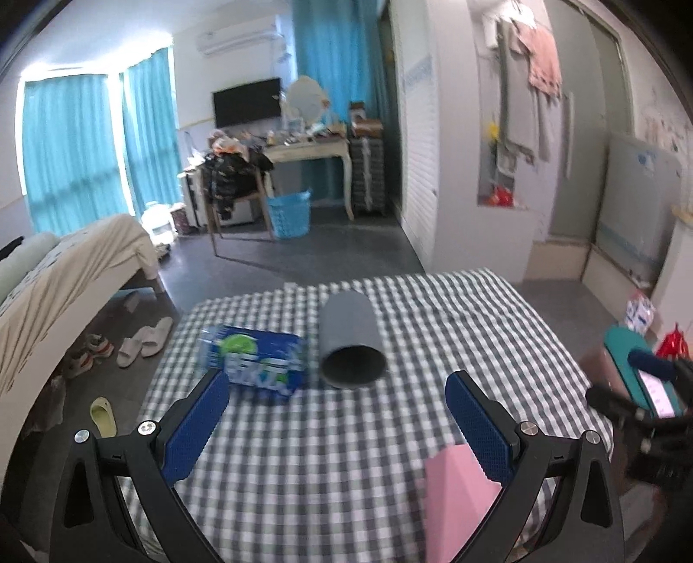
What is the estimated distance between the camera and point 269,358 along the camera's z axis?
24.4 centimetres

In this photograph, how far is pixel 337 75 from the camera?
1875 mm

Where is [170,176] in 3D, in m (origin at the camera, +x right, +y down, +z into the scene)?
(-2.023, -1.453, 2.541)

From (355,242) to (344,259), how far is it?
262mm

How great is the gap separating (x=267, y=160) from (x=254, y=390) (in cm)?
189.4

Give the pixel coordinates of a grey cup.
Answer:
(352, 346)

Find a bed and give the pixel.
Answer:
(56, 269)

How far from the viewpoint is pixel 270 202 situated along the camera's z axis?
1.898 m

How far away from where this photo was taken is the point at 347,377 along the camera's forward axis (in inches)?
11.37

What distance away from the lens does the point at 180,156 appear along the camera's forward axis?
7.747 feet

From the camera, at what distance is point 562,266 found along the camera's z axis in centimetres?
123.6

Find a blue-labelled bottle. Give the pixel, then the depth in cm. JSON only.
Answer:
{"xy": [256, 361], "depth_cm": 24.5}

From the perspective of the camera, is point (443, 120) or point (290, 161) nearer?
point (443, 120)

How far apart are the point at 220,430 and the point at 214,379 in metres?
0.196

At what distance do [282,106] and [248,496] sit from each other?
8.904 ft

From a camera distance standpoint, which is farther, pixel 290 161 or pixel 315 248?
pixel 290 161

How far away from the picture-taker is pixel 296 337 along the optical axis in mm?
273

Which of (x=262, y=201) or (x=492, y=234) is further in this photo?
(x=262, y=201)

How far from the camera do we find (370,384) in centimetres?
28.3

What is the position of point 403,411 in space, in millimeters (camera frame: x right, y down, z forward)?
(68, 118, 251)
